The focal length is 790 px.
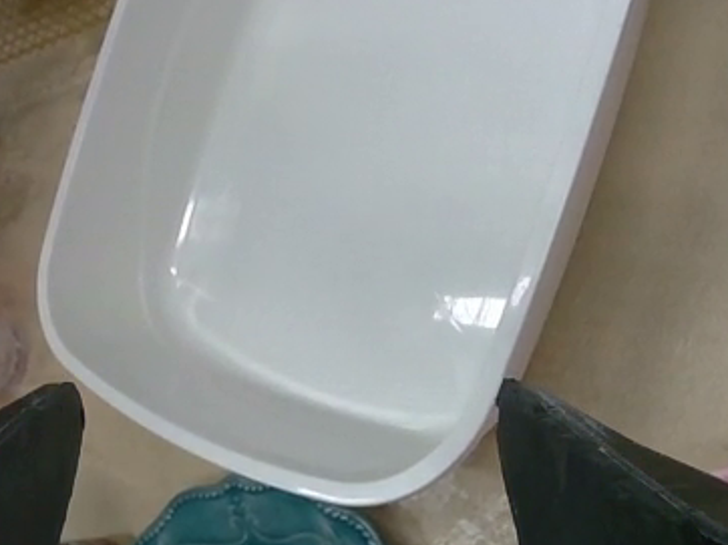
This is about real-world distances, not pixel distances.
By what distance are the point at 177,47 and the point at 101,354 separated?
0.607ft

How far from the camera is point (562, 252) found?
1.022 ft

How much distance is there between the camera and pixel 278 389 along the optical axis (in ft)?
1.361

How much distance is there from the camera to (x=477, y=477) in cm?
35.4

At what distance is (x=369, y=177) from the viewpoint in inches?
16.46

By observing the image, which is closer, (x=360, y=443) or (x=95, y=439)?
(x=360, y=443)

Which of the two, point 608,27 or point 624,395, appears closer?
point 608,27

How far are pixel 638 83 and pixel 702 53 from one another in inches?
1.06

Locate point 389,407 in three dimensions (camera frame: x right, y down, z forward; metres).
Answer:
(0.012, 0.065, 0.381)

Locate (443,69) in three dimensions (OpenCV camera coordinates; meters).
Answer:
(0.039, -0.103, 0.410)

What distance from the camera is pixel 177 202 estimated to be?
0.472 meters

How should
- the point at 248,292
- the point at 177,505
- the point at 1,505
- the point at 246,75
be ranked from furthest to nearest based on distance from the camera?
the point at 246,75 > the point at 248,292 > the point at 177,505 > the point at 1,505

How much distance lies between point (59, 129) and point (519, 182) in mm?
362

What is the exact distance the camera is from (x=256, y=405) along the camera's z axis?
0.393 m

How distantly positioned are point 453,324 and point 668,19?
162 mm

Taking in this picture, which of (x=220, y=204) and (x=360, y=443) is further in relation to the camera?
(x=220, y=204)

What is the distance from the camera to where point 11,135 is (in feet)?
1.984

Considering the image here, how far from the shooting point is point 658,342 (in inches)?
13.00

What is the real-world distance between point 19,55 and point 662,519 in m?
0.652

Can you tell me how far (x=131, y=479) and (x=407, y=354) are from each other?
0.196m

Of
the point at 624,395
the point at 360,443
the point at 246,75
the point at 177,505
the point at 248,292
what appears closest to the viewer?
the point at 624,395

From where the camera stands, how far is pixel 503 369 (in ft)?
0.900

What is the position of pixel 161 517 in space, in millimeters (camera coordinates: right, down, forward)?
(-108, 131, 410)
